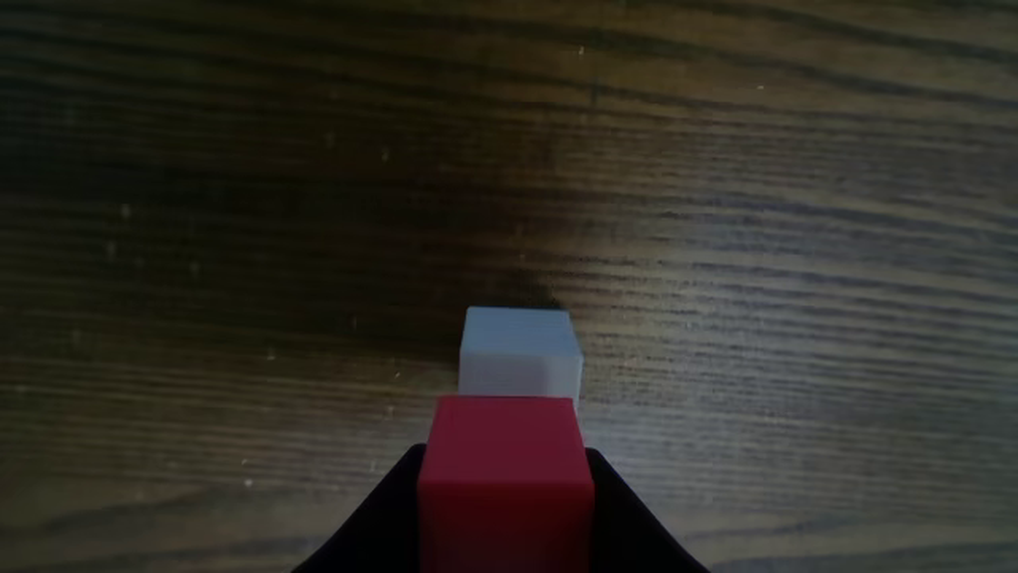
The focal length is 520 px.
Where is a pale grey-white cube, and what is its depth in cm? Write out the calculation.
Position in the image: (520, 350)
Edge pixels: (460, 346), (582, 359)
Apparent size = √((582 - 460)² + (359 - 346)²) = 123 px
Actual size ≈ 2.6 cm
Distance from the camera = focal length · actual size / apparent size = 520 · 2.6 / 123 = 11.0 cm
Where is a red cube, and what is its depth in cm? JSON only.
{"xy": [505, 454], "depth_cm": 8.4}
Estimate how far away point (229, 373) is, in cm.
13.7
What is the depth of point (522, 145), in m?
0.12
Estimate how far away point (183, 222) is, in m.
0.12
